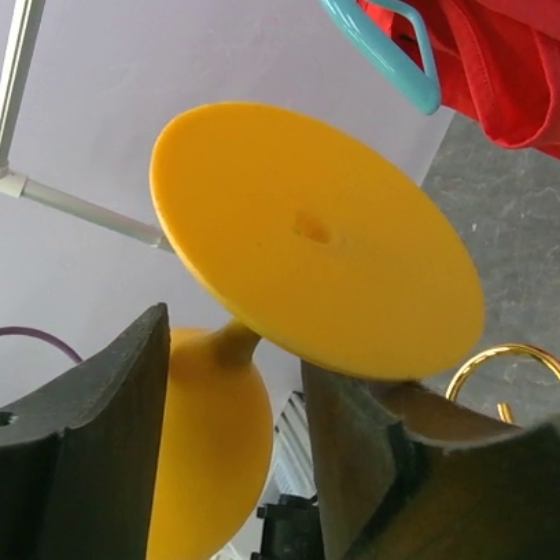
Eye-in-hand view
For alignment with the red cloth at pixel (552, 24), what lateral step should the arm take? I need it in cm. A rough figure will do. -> right 15 cm
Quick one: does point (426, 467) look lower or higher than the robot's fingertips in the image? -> lower
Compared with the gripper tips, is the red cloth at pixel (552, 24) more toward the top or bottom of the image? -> top
